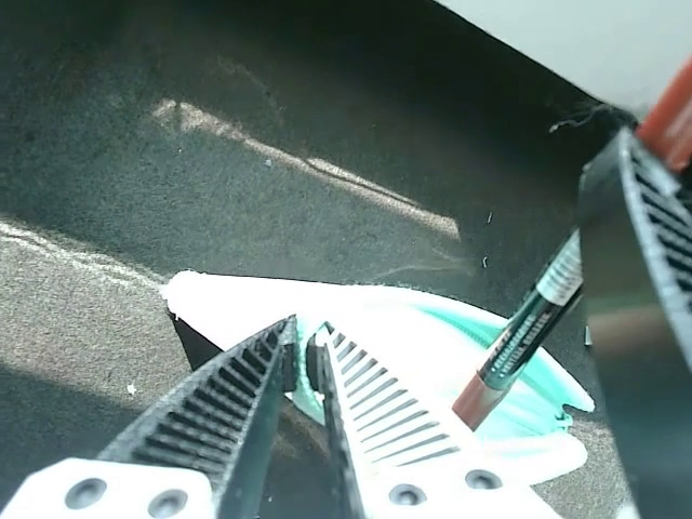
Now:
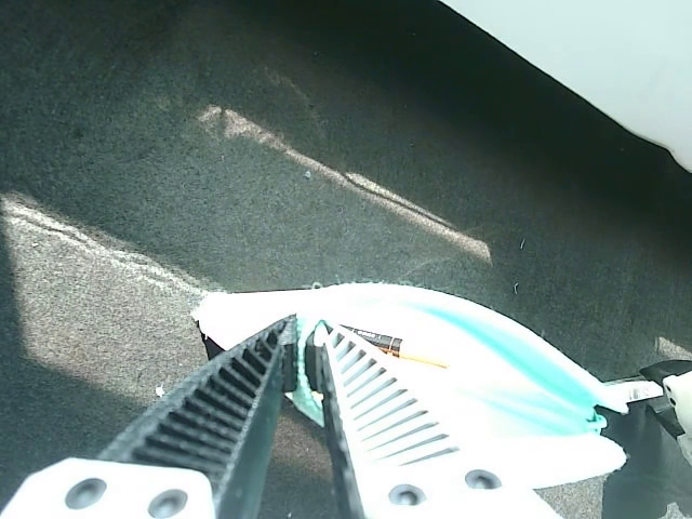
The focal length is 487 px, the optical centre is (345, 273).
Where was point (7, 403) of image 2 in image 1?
out of view
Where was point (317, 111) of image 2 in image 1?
[274, 98]
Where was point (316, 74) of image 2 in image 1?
[270, 60]
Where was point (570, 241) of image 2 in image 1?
[537, 212]
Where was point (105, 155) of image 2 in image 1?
[59, 156]
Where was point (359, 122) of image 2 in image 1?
[317, 107]
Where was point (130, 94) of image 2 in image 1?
[80, 93]
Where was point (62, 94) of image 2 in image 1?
[11, 98]
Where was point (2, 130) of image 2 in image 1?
out of view
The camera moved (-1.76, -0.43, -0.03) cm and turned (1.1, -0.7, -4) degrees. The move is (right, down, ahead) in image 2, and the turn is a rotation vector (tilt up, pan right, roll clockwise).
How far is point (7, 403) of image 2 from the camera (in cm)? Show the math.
Same point in image 1: out of view, so can't triangulate
Depth ≈ 27.1 cm
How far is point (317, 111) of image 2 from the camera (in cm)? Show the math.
Same point in image 1: (274, 98)
Lens distortion: small
Corrected for the turn = (274, 98) rotated by (-1.1, 0.7, 4) degrees = (292, 104)
Shift in x = 292 − 317 = -25 px
Pixels from centre = 292 − 345 = -53 px
Depth = (focal length × move right − pixels from centre × move ahead) ÷ shift = (487 × (-1.76) − (-53) × (-0.03)) ÷ (-25) = (-857.12 − 1.59) ÷ (-25) = -858.71 ÷ (-25) = 34.3 cm
